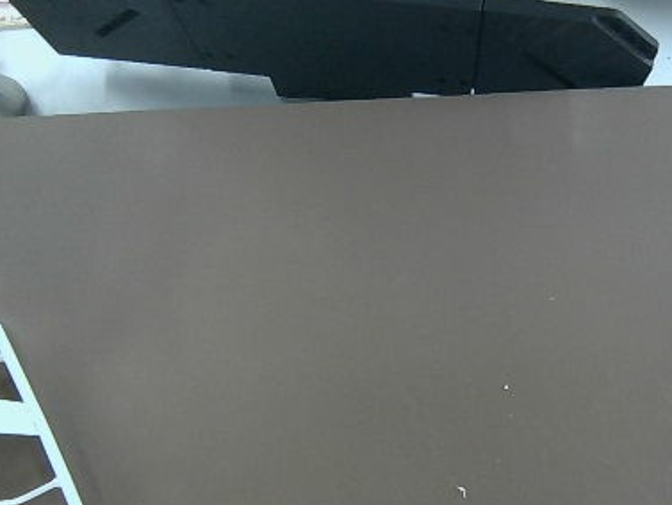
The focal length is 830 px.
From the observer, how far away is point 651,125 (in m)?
0.49

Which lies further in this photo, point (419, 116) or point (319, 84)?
point (319, 84)

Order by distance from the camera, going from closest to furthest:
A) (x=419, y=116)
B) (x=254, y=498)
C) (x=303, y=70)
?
(x=254, y=498) < (x=419, y=116) < (x=303, y=70)

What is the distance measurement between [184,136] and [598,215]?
253mm

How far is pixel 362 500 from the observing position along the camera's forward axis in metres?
0.46

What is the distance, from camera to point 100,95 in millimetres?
644

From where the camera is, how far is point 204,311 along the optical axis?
49.3 cm

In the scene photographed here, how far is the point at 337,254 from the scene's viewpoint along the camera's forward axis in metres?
0.49

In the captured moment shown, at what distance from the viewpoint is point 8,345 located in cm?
49.5

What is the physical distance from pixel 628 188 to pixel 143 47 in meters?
0.33

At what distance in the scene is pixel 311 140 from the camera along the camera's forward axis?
20.09 inches

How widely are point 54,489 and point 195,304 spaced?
0.13m

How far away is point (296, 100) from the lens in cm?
62.2

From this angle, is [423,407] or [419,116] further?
[419,116]

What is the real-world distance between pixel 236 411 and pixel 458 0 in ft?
0.86

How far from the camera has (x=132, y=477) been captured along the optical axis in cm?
47.5

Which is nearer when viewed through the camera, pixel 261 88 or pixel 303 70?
pixel 303 70

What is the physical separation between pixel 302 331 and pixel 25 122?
212 mm

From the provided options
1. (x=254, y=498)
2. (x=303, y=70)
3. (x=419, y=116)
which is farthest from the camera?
(x=303, y=70)

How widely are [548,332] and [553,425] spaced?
53mm

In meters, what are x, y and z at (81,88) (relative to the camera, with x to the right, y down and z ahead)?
(-0.186, -0.120, 0.646)

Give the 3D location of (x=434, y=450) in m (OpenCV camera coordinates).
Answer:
(0.055, 0.112, 0.460)

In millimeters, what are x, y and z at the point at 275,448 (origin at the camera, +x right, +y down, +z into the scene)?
(-34, 111, 470)
